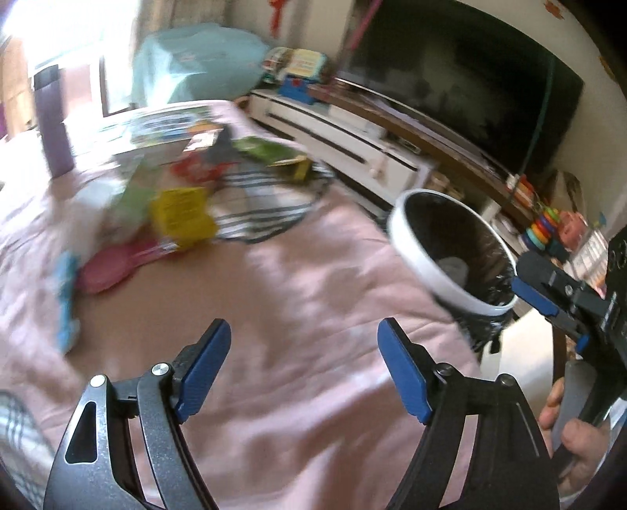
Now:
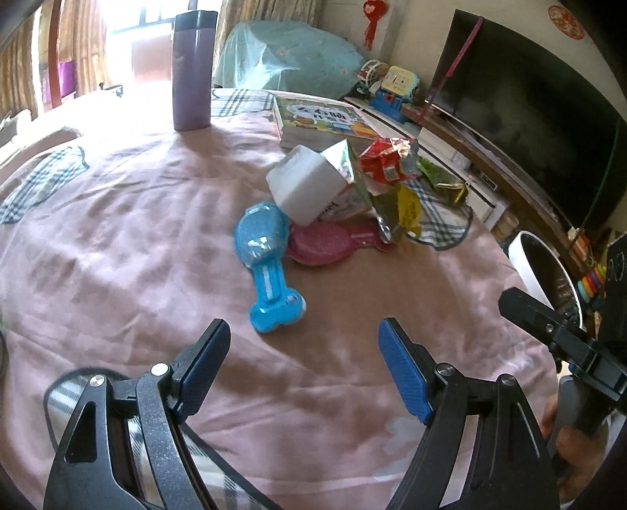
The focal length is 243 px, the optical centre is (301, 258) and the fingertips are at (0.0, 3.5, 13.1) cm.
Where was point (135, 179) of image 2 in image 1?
[13, 239]
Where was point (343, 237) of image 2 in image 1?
[120, 259]
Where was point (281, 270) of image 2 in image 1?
[68, 304]
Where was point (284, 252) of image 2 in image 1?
[71, 287]
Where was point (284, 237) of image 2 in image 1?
[71, 274]
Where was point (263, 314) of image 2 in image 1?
[61, 340]
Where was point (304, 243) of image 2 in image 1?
[89, 274]
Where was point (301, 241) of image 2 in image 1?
[87, 273]
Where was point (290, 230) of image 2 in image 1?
[80, 265]
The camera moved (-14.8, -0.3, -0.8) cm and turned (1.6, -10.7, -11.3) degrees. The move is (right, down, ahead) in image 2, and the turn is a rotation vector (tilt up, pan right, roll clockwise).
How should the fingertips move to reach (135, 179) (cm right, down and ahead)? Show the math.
Same point in image 1: (13, 239)
Lens distortion: too large to triangulate
Depth ~ 21.1 cm
Right of the camera ~ -18.4 cm
Down from the camera ~ -8.7 cm
From the fingertips = (right, down, depth) - fingertips = (-18.4, -8.7, 21.1) - (0.0, 3.5, 13.1) = (-18.4, -12.2, 8.0) cm
Between the fingers? no
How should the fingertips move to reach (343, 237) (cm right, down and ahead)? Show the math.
Same point in image 1: (120, 259)
Lens distortion: too large to triangulate
Depth ~ 19.5 cm
Right of the camera = (x - centre x) * depth / focal length = (343 - 301) * 19.5 / 243 = 3.4 cm
Down from the camera = (y - centre y) * depth / focal length = (237 - 258) * 19.5 / 243 = -1.7 cm
From the fingertips = (right, down, depth) - fingertips = (3.4, -1.7, 19.5) - (0.0, 3.5, 13.1) = (3.4, -5.2, 6.4) cm
Between the fingers? no
